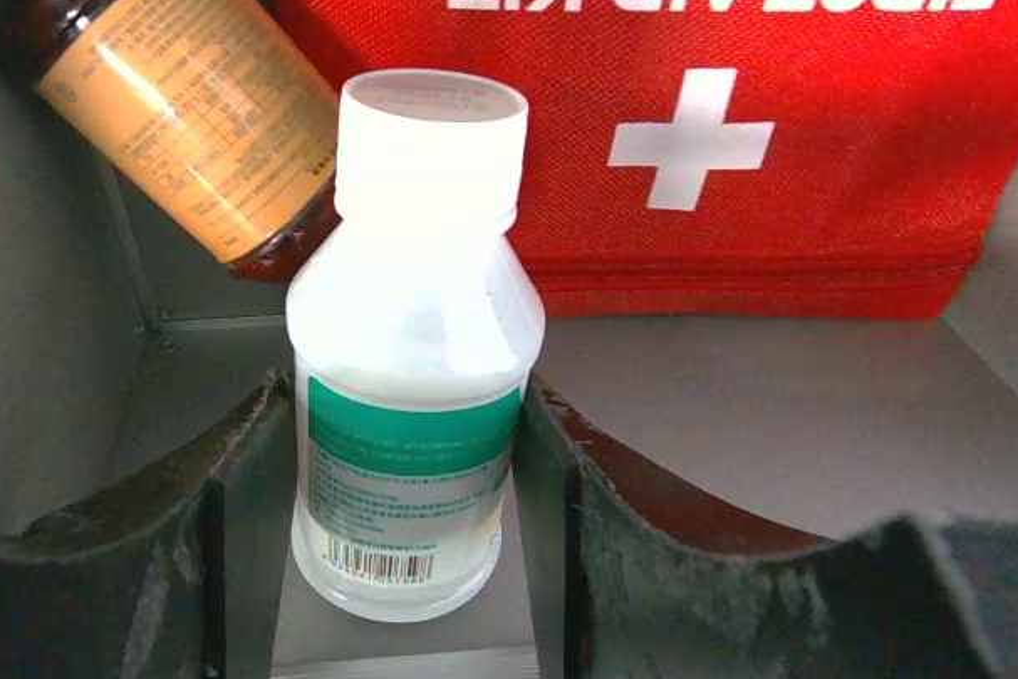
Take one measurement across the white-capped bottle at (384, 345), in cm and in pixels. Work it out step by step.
Physical span ≈ 4.1 cm
Endpoints: (292, 345), (539, 345)
Span in the image = 539 - 292 = 247 px
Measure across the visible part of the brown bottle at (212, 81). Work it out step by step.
Physical span ≈ 4.0 cm
Endpoints: (122, 172), (272, 22)
Span in the image = √((272 - 122)² + (172 - 22)²) = 212 px
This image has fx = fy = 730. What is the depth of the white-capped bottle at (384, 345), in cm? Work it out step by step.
Distance = focal length × physical span / span in the image = 730 × 4.1 / 247 = 12.1 cm
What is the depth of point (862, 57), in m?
0.156
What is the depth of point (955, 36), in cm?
15.5
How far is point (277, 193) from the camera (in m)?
0.139
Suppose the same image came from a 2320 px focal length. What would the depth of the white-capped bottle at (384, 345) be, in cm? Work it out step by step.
Distance = focal length × physical span / span in the image = 2320 × 4.1 / 247 = 38.5 cm
